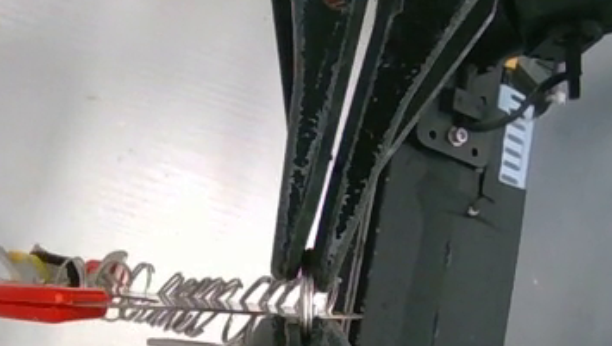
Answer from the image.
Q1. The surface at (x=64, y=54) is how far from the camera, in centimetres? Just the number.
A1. 40.5

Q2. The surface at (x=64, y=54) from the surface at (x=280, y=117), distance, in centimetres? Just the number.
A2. 13.2

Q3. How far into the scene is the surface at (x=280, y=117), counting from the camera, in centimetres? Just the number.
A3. 46.8

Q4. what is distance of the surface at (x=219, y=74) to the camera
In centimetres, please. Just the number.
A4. 45.0

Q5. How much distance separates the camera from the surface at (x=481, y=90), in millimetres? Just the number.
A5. 552

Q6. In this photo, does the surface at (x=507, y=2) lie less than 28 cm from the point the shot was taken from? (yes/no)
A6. No.

